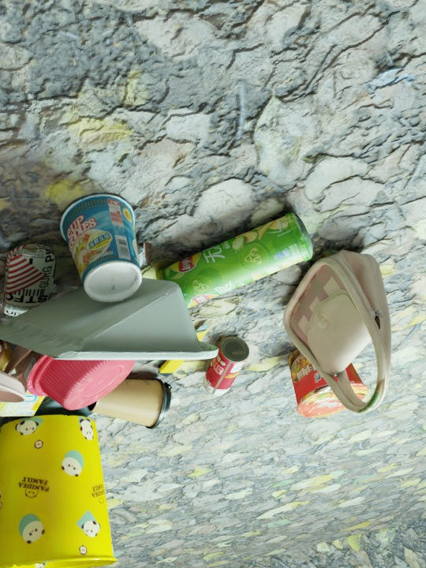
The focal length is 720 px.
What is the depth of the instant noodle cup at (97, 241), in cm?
89.2
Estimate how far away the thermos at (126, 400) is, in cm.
130.6
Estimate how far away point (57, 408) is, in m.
1.347
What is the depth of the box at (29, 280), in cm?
98.2
